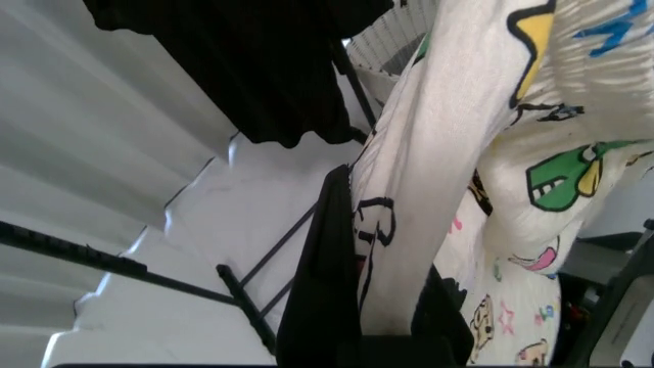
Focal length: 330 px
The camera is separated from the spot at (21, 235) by 0.55 m.
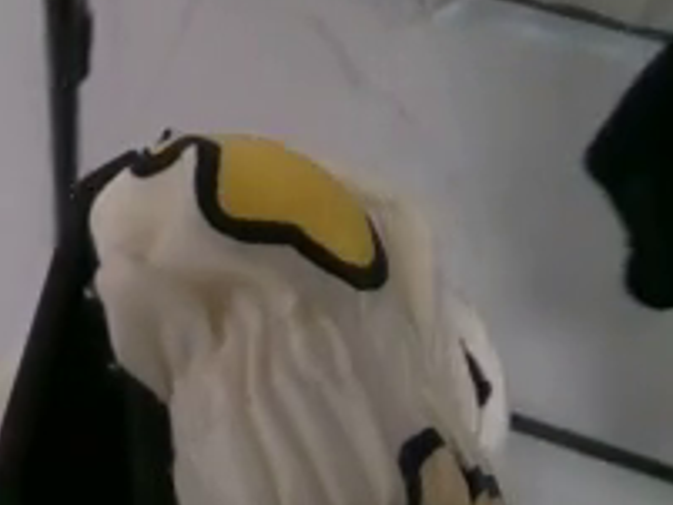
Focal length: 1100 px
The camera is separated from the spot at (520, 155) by 1.47 m.
